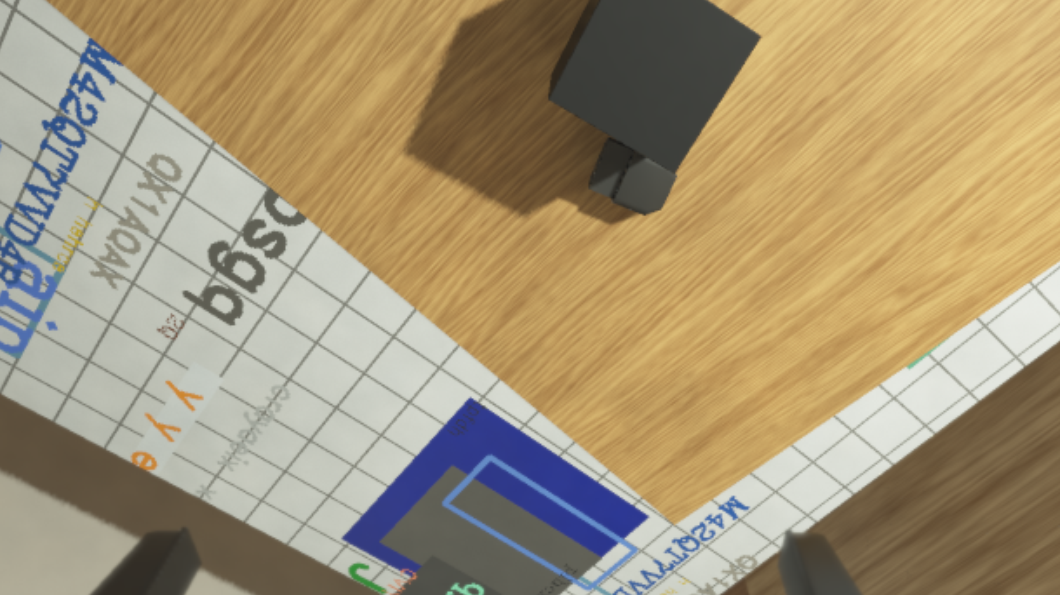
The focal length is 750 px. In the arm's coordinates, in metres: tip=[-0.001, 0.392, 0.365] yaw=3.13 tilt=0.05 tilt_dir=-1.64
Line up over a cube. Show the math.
Cube: at (650, 63)
Spot straight below the gripper: (549, 93)
Gap right in the picture ~ 0.038 m
Gap up in the picture ~ 0.020 m
Picture right, in the arm's axes = (cos(yaw), sin(yaw)) = (cos(3.13), sin(3.13)) = (-1.000, 0.012)
Picture up, in the arm's axes = (-sin(yaw), cos(yaw)) = (-0.012, -1.000)
Move = gap right * picture right + gap up * picture up = 0.038 * (-1.000, 0.012) + 0.020 * (-0.012, -1.000) = (-0.038, -0.020) m
Target = tip + move = (-0.001, 0.392) + (-0.038, -0.020) = (-0.039, 0.372) m
Distance to move = sqrt((-0.038)**2 + (-0.020)**2) = 0.043 m
Already lined up (within 0.02 m)? 0.043 >= 0.02, so no
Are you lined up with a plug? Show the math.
Plug: at (630, 178)
Spot straight below the gripper: (549, 93)
Gap right in the picture ~ 0.036 m
Gap up in the picture ~ -0.033 m
Picture right, in the arm's axes = (cos(yaw), sin(yaw)) = (cos(3.13), sin(3.13)) = (-1.000, 0.012)
Picture up, in the arm's axes = (-sin(yaw), cos(yaw)) = (-0.012, -1.000)
Move = gap right * picture right + gap up * picture up = 0.036 * (-1.000, 0.012) + (-0.033) * (-0.012, -1.000) = (-0.036, 0.033) m
Target = tip + move = (-0.001, 0.392) + (-0.036, 0.033) = (-0.037, 0.425) m
Distance to move = sqrt((-0.036)**2 + 0.033**2) = 0.049 m
Lined up (within 0.02 m)? 0.049 >= 0.02, so no
